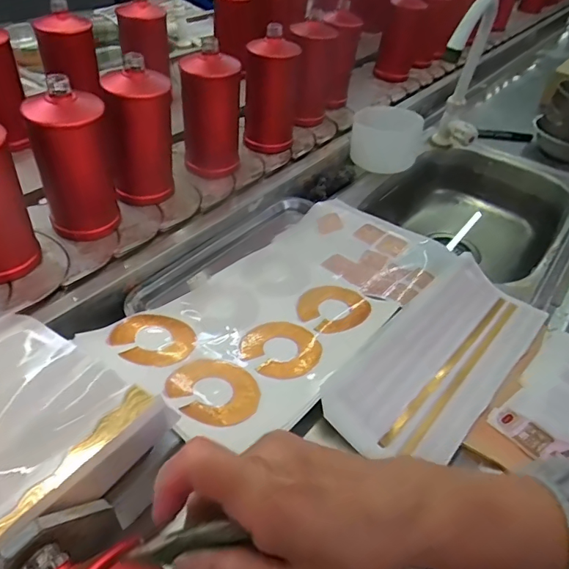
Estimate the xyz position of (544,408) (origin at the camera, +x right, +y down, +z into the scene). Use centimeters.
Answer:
(26.5, 12.6, 48.5)

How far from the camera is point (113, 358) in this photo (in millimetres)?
459

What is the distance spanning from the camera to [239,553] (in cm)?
20.2

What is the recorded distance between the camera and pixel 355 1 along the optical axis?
1197 millimetres

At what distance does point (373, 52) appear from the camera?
1.195 m

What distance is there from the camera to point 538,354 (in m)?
0.537

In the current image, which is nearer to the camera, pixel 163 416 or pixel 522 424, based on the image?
pixel 163 416

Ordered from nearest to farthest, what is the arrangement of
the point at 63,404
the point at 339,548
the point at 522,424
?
the point at 339,548
the point at 63,404
the point at 522,424

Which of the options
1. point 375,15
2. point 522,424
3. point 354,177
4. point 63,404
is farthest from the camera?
point 375,15

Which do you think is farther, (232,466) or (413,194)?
(413,194)

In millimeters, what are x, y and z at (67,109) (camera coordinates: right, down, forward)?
(-244, -197, 524)

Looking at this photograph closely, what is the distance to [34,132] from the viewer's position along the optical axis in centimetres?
52.8

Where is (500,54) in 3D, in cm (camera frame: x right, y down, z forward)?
(72.0, -76.7, 159.9)

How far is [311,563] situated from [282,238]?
50.3 cm

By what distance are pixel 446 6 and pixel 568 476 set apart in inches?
47.61

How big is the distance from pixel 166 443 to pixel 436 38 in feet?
4.010

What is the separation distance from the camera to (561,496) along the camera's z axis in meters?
0.276

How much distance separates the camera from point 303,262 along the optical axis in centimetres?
64.1

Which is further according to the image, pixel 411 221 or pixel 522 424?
pixel 411 221

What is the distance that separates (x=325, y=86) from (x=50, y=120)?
0.541 meters

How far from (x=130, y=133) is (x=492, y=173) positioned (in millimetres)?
712

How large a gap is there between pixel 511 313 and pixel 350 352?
24.0 centimetres

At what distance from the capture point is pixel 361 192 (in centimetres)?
81.9
